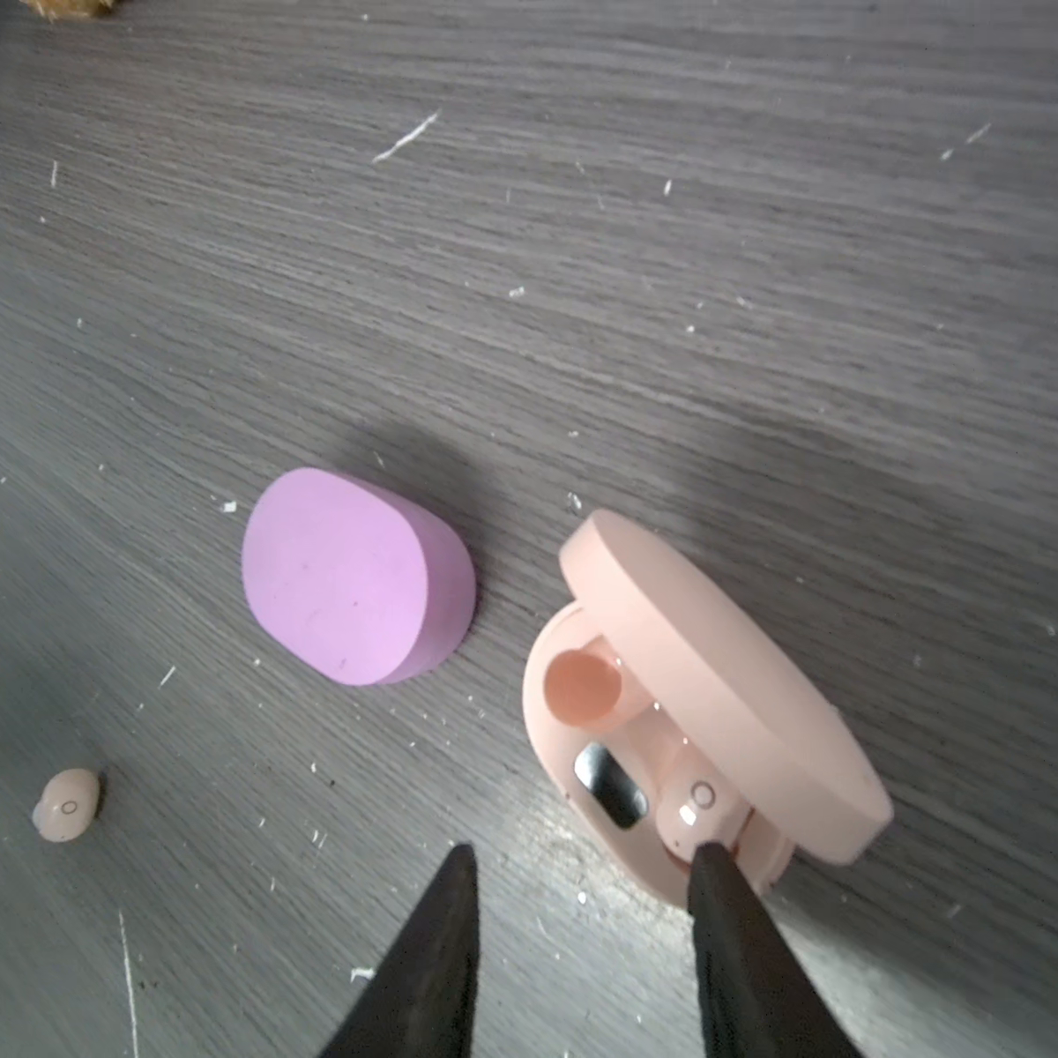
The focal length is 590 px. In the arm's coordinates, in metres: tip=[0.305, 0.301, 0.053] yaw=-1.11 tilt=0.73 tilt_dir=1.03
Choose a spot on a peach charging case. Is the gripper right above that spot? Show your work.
Peach charging case: at (653, 689)
Where the gripper would land: (626, 833)
Error right in the picture ≈ 0.018 m
Error up in the picture ≈ 0.029 m
Picture right, in the arm's axes = (cos(yaw), sin(yaw)) = (cos(-1.11), sin(-1.11)) = (0.445, -0.896)
Picture up, in the arm's axes = (-sin(yaw), cos(yaw)) = (0.896, 0.445)
Move = error right * picture right + error up * picture up = 0.018 * (0.445, -0.896) + 0.029 * (0.896, 0.445) = (0.034, -0.003) m
Target = tip + move = (0.305, 0.301) + (0.034, -0.003) = (0.339, 0.298) m
Distance to move = sqrt(0.034^2 + (-0.003)^2) = 0.034 m
Lined up (within 0.02 m)? 0.034 >= 0.02, so no
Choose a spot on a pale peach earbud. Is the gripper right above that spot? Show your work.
Pale peach earbud: at (65, 809)
Where the gripper would land: (626, 833)
Error right in the picture ≈ -0.199 m
Error up in the picture ≈ -0.020 m, ignoring height (the point only appears above the landing spot because of the viewpoint)
Picture right, in the arm's axes = (cos(yaw), sin(yaw)) = (cos(-1.11), sin(-1.11)) = (0.445, -0.896)
Picture up, in the arm's axes = (-sin(yaw), cos(yaw)) = (0.896, 0.445)
Move = error right * picture right + error up * picture up = -0.199 * (0.445, -0.896) + (-0.020) * (0.896, 0.445) = (-0.106, 0.169) m
Target = tip + move = (0.305, 0.301) + (-0.106, 0.169) = (0.199, 0.470) m
Distance to move = sqrt((-0.106)^2 + 0.169^2) = 0.199 m
Lined up (within 0.02 m)? 0.199 >= 0.02, so no
